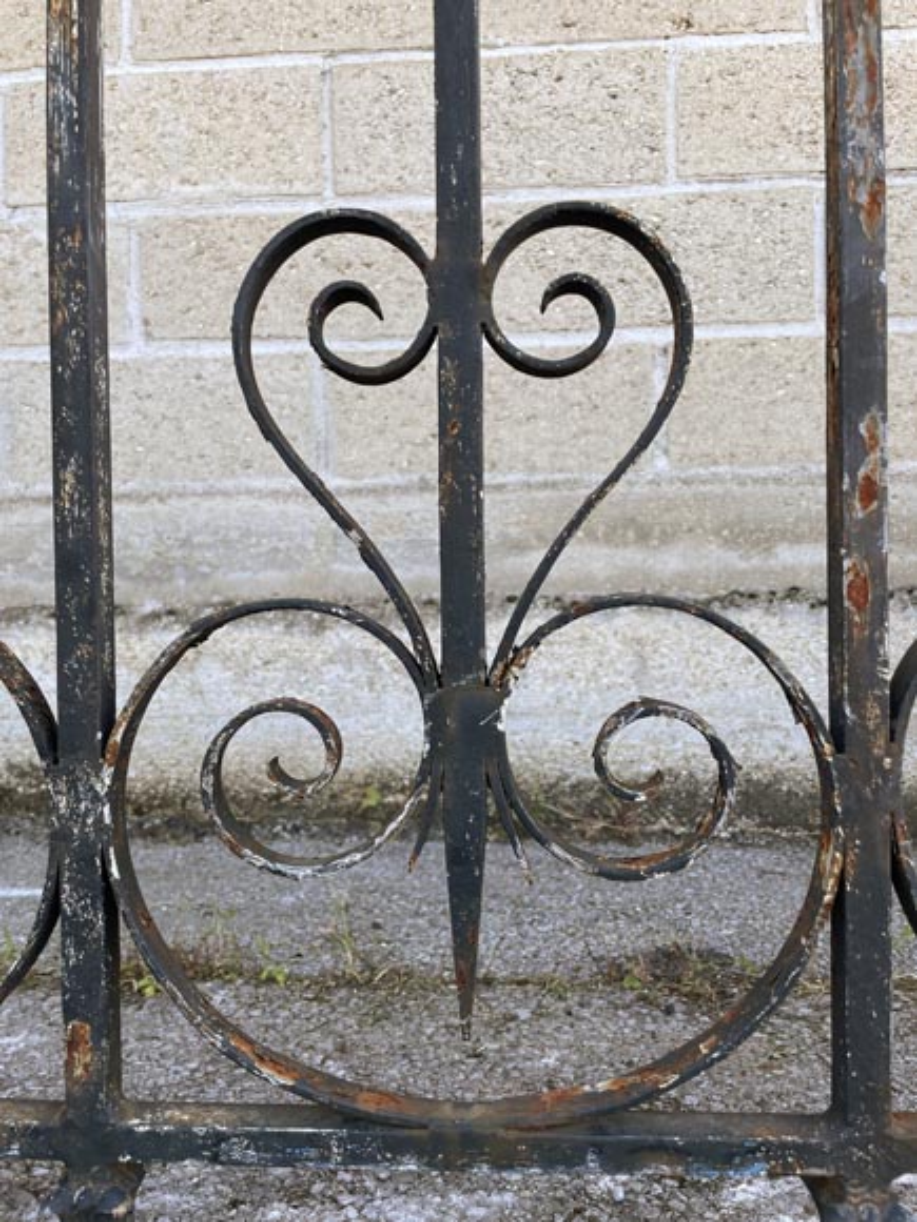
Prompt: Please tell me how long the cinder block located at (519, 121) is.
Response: roughly 0.39 m

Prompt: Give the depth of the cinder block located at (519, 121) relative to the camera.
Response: roughly 2.07 m

